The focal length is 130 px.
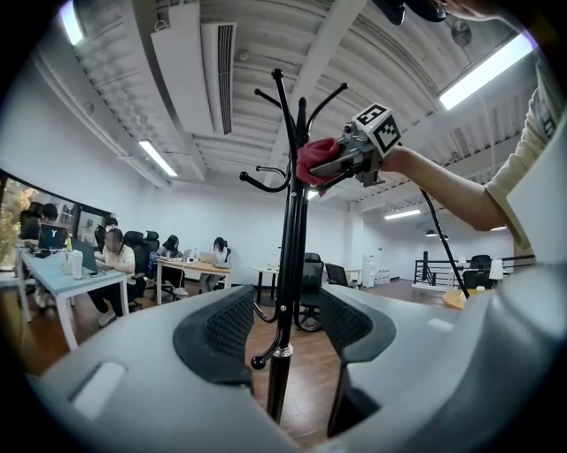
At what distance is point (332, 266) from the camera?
2261 millimetres

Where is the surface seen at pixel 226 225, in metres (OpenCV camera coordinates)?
(-1.463, 0.052, 3.132)

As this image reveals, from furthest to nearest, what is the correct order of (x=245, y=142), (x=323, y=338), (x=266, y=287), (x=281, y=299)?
1. (x=266, y=287)
2. (x=245, y=142)
3. (x=323, y=338)
4. (x=281, y=299)

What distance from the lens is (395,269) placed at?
14.446 ft

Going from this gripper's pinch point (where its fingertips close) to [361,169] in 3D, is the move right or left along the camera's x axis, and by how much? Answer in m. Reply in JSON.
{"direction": "right", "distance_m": 0.154}

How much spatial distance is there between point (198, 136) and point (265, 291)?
142.00 inches

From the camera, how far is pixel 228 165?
293.8 cm

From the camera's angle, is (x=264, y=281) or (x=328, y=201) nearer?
(x=264, y=281)

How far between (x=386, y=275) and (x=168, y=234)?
716.2 centimetres

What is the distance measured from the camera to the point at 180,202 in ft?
9.56

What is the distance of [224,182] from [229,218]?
38.35 inches

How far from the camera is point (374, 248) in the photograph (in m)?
4.27

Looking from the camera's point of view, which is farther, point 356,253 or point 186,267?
point 356,253

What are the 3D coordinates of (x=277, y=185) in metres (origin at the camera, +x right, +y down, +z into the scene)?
(-0.220, -1.030, 3.558)

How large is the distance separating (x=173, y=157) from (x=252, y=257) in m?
3.12

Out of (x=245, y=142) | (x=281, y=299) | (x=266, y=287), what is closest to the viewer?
(x=281, y=299)

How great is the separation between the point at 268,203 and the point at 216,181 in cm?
151.0

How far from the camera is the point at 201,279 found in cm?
218.8

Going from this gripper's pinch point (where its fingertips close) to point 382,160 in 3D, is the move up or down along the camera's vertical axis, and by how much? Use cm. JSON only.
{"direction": "up", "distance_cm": 18.1}

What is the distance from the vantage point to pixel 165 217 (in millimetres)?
2751

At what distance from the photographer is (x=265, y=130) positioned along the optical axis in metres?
1.87

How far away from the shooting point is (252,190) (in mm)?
3427

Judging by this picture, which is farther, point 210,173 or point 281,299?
point 210,173

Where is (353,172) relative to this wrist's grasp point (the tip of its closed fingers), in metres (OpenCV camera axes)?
(0.137, -0.162, 0.147)

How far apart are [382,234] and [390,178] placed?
2.65 metres

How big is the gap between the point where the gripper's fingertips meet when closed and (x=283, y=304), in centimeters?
17.6

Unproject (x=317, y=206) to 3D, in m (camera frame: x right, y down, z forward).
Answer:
(0.953, -0.497, 3.937)
